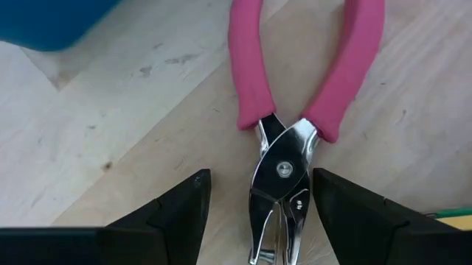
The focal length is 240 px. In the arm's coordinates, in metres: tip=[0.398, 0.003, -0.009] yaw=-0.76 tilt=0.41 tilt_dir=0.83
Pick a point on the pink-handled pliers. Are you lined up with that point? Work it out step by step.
Pink-handled pliers: pixel (284, 159)
Where the gripper would land: (260, 176)
Gap right in the image ≈ 0.010 m
Gap up in the image ≈ 0.008 m
Image right, in the arm's axes = (cos(yaw), sin(yaw)) = (cos(-0.76), sin(-0.76)) = (0.725, -0.689)
Image up, in the arm's axes = (-sin(yaw), cos(yaw)) = (0.689, 0.725)
Move = gap right × image right + gap up × image up = 0.010 × (0.725, -0.689) + 0.008 × (0.689, 0.725) = (0.013, -0.001) m
Target = tip + move = (0.398, 0.003) + (0.013, -0.001) = (0.411, 0.002) m
Distance to move = √(0.013² + (-0.001)²) = 0.013 m
Lined up (within 0.02 m)? 0.013 < 0.02, so yes
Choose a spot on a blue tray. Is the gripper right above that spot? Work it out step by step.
Blue tray: pixel (51, 21)
Where the gripper would land: (260, 176)
Gap right in the image ≈ -0.090 m
Gap up in the image ≈ 0.067 m
Image right, in the arm's axes = (cos(yaw), sin(yaw)) = (cos(-0.76), sin(-0.76)) = (0.725, -0.689)
Image up, in the arm's axes = (-sin(yaw), cos(yaw)) = (0.689, 0.725)
Move = gap right × image right + gap up × image up = -0.090 × (0.725, -0.689) + 0.067 × (0.689, 0.725) = (-0.019, 0.111) m
Target = tip + move = (0.398, 0.003) + (-0.019, 0.111) = (0.379, 0.114) m
Distance to move = √((-0.019)² + 0.111²) = 0.113 m
Lined up (within 0.02 m)? 0.113 ≥ 0.02, so no
